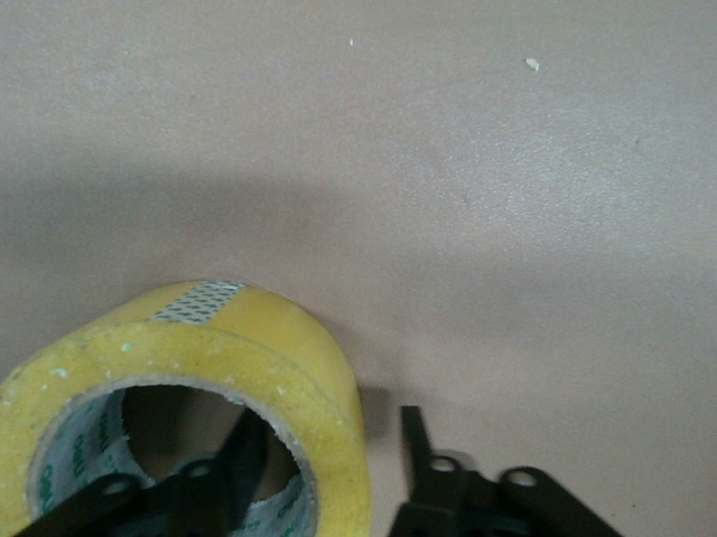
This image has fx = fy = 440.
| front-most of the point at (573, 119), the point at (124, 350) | point at (124, 350) |
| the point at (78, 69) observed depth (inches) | 5.3 |
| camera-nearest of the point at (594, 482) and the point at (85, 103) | point at (85, 103) |
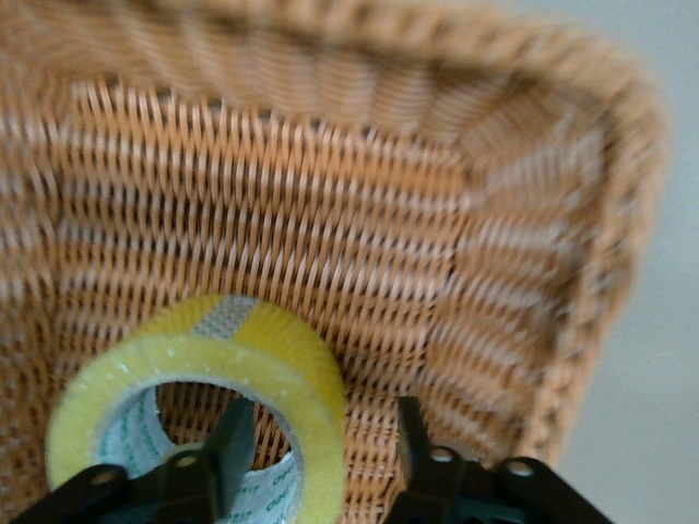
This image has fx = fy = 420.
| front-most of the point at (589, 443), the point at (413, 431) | point at (413, 431) |
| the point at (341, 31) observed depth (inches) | 4.9 |
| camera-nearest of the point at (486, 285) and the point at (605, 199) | point at (605, 199) |
